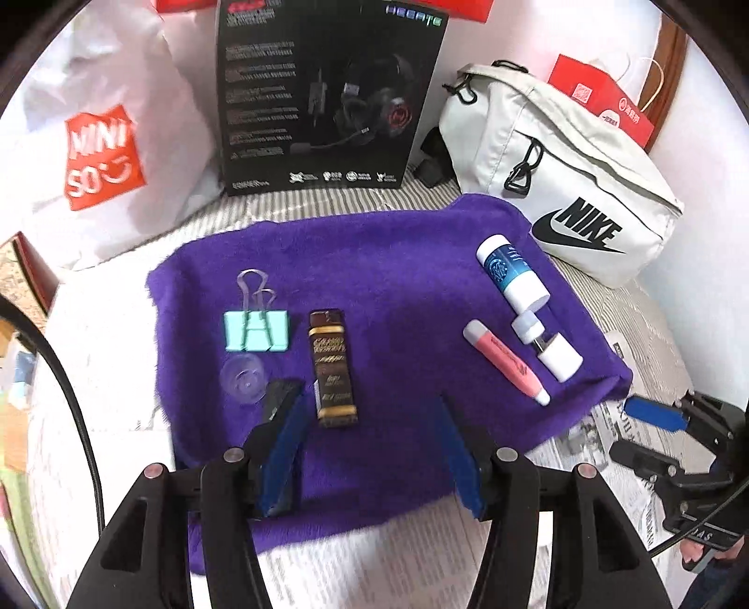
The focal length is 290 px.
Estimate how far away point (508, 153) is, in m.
0.237
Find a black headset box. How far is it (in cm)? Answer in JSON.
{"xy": [327, 93], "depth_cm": 20.6}
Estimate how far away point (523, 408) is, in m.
0.188
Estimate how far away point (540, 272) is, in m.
0.250
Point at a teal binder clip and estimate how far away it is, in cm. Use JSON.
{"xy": [257, 330], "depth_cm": 17.8}
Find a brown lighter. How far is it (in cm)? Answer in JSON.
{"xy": [332, 370], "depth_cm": 17.5}
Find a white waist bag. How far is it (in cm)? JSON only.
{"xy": [576, 187], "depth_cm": 23.1}
